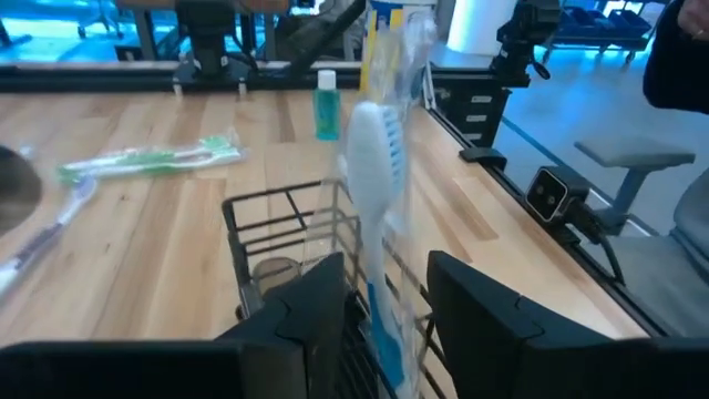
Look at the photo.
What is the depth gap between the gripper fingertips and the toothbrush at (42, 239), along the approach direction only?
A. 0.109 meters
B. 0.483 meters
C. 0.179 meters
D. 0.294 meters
C.
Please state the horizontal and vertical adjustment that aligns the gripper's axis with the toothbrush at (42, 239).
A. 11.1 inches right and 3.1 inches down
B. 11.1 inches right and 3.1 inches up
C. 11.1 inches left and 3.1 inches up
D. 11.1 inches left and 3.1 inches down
D.
